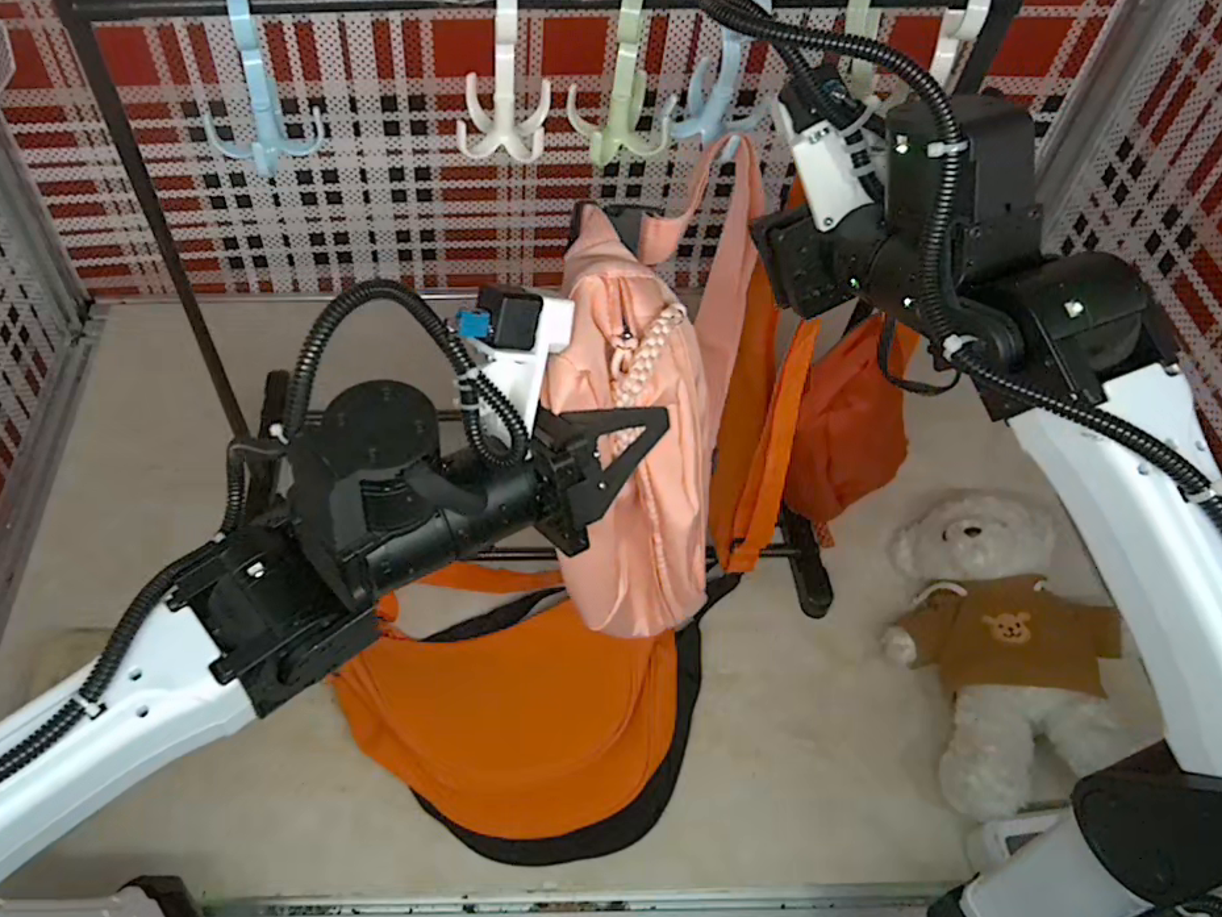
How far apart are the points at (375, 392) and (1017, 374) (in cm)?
30.6
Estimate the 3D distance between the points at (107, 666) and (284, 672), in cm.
8.2
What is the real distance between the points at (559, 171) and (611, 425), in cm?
66.7
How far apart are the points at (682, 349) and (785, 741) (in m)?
0.476
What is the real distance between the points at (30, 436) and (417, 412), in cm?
87.8
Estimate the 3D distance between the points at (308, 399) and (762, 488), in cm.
49.4
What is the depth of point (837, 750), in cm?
87.8
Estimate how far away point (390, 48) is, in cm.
100.9
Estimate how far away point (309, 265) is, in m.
1.262
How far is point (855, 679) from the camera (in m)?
0.918
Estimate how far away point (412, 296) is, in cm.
49.6
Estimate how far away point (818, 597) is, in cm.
94.9
